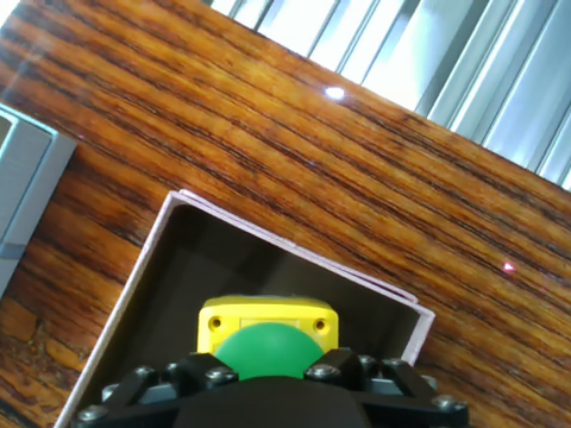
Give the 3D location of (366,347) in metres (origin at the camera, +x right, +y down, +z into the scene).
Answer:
(0.049, 0.081, 0.327)

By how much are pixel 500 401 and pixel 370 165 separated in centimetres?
16.6

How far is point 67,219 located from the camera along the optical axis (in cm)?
33.9

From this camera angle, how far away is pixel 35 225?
33.6 centimetres

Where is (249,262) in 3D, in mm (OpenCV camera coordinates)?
(-22, 30, 331)

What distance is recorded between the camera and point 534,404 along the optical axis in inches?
13.19

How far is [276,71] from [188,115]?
6.3cm

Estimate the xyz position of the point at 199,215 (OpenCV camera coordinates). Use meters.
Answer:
(-0.053, 0.001, 0.331)

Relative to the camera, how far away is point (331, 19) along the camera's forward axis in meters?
0.350

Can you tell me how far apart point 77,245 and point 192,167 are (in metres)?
0.087

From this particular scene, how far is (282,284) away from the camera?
0.330 metres

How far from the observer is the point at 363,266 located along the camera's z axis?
339 mm

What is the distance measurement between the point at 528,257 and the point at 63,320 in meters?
0.293

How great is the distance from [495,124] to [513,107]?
0.016 m

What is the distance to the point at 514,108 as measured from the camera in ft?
1.141

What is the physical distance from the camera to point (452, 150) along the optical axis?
343 mm

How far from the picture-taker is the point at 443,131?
344 mm

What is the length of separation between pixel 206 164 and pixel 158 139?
3.4 cm
